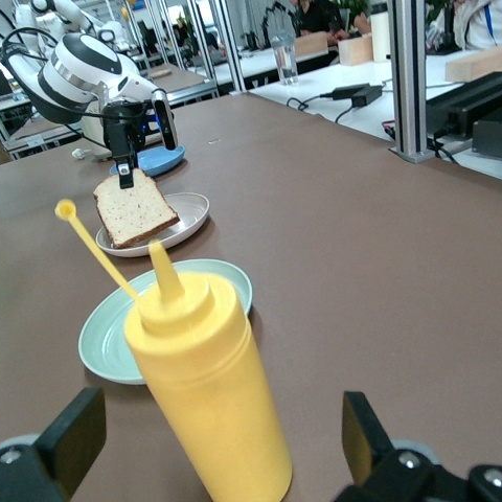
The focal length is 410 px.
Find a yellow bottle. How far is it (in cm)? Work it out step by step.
Position in the image: (210, 398)
Endpoints: (138, 368), (244, 312)
Size in the image = √((244 - 138)² + (368 - 312)²) = 120 px
Physical size ≈ 5.8 cm
Distance = focal length × physical size / size in the image = 410 × 5.8 / 120 = 19.8 cm
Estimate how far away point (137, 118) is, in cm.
66.8
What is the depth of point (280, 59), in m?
1.682
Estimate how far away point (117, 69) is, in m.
0.652
